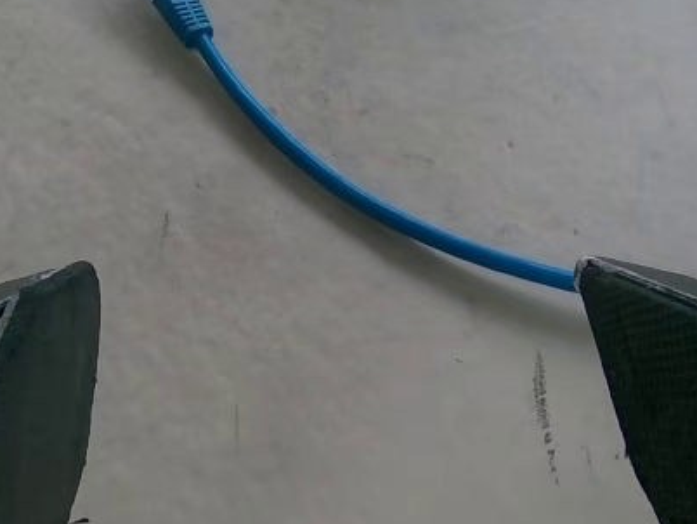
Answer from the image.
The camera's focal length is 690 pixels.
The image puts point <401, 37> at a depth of 20.8cm.
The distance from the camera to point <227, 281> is 16.7cm.
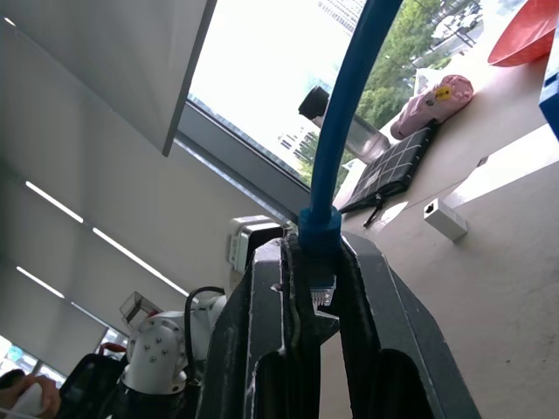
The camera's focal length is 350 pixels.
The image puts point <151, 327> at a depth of 30.7cm.
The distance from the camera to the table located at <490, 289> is 23.5cm.
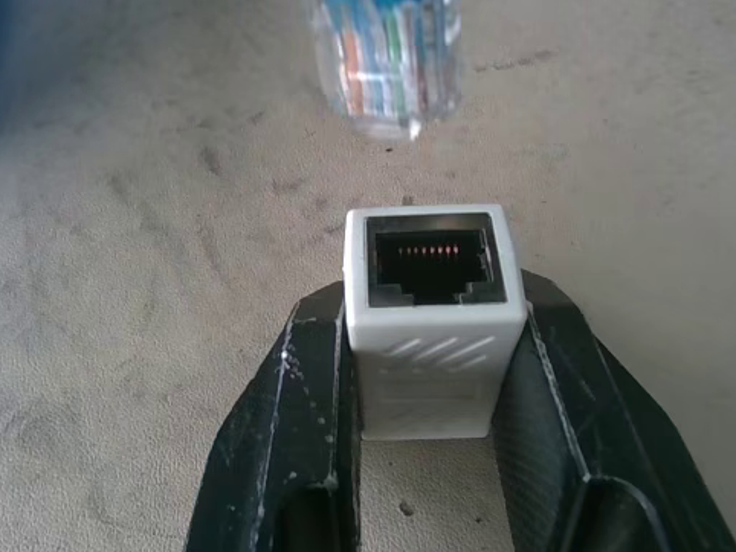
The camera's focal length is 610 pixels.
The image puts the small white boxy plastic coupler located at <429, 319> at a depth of 7.3cm.
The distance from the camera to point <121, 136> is 12.9cm.
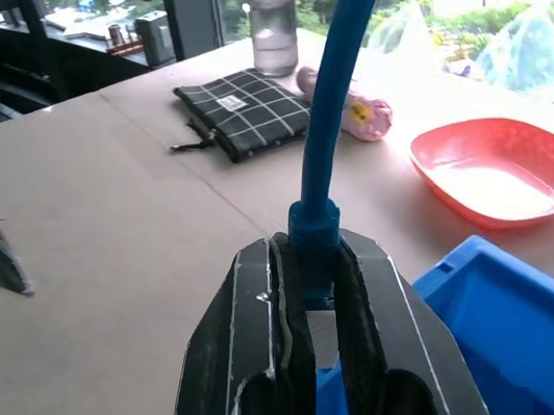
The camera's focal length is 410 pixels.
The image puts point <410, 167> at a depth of 45.3cm.
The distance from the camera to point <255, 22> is 55.4cm.
